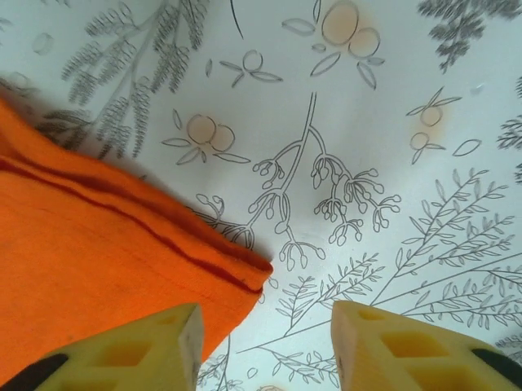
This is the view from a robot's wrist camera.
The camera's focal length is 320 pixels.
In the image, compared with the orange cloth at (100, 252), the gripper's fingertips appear lower.
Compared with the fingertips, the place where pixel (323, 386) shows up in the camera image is lower.
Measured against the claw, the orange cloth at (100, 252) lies left.
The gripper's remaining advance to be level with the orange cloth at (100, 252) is 0.04 m.
